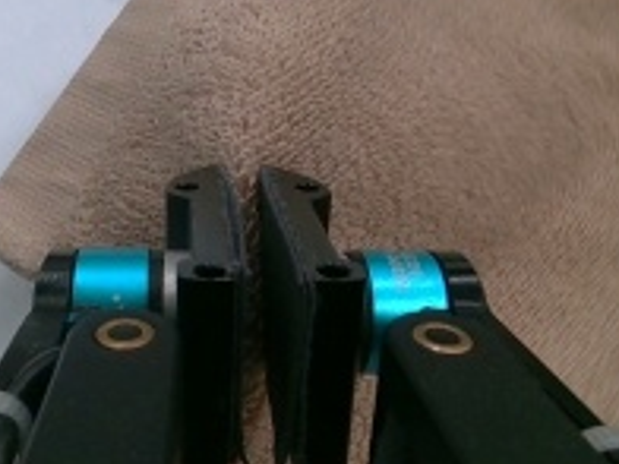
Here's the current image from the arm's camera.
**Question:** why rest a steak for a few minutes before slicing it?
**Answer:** Resting helps the meat hold onto its juices, so less runs out when you cut it.

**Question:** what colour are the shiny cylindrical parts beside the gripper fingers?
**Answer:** bright metallic blue

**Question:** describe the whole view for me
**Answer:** Two black gripper jaws reach in from the bottom of the frame, almost closed, with shiny metallic cylinders on either side. Beyond them a fuzzy brown fabric fills most of the view. A pale, plain surface shows at the left edge.

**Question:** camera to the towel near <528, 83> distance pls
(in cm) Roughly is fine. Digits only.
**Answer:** 20

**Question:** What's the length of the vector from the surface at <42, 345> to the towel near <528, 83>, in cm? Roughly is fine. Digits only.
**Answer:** 16

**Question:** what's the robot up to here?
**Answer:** It looks like it's handling or about to handle a brown cloth, though the jaws are nearly closed and nothing is clearly gripped.

